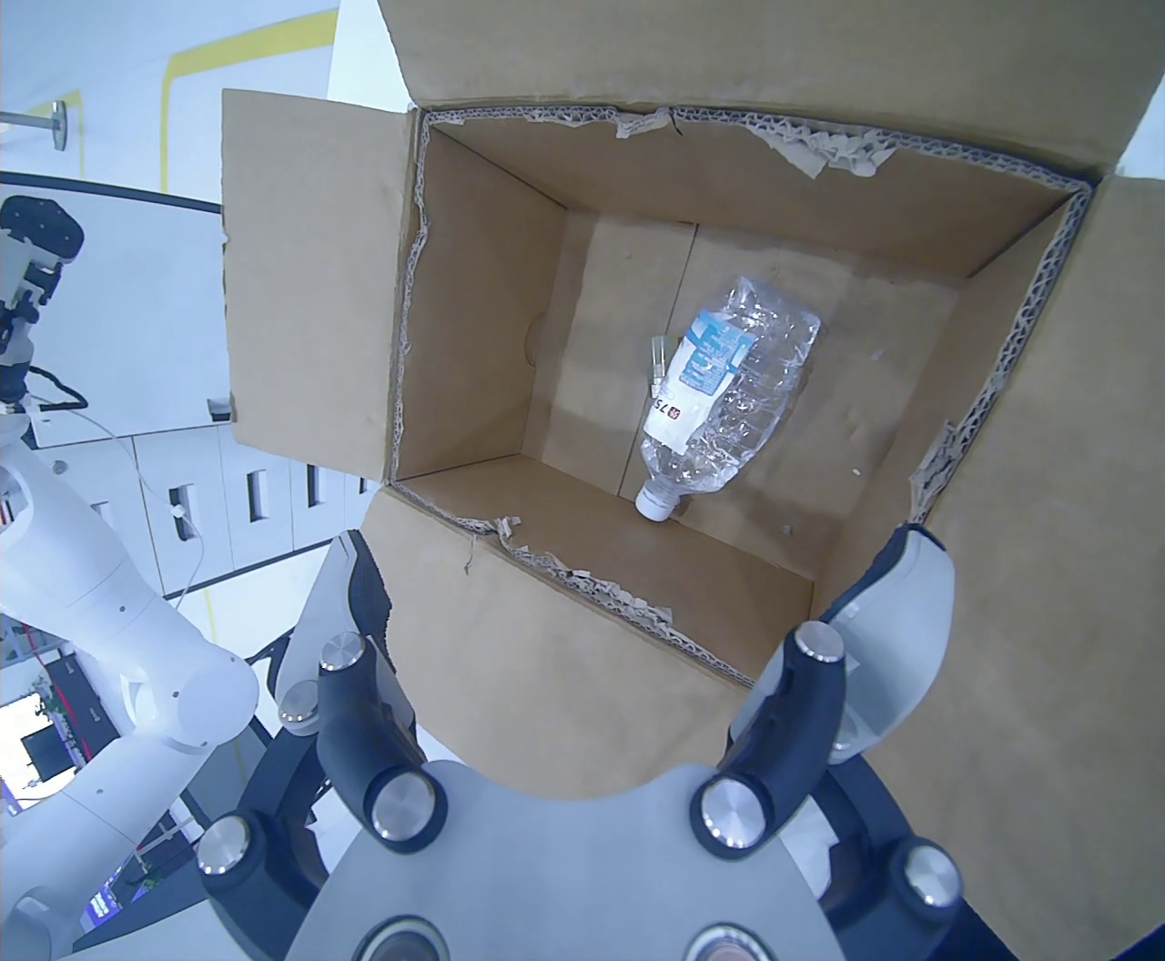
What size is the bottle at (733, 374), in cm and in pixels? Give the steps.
Actual size ~ 18.7 cm
Edges: (658, 520), (777, 291)
Apparent size = sqrt((777 - 658)**2 + (520 - 291)**2) = 258 px
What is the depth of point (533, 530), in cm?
30.2
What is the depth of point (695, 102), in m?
0.158
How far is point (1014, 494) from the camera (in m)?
0.136
